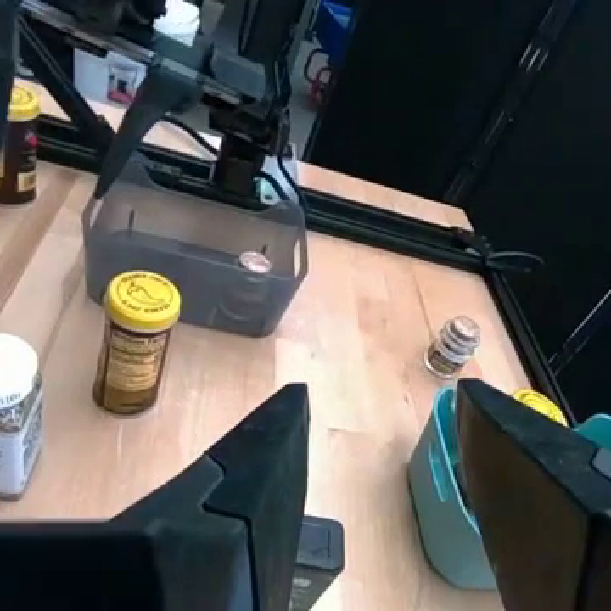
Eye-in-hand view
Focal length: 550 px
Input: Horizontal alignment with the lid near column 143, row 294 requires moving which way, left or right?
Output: Left
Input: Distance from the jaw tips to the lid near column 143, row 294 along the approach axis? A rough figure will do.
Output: 10 inches
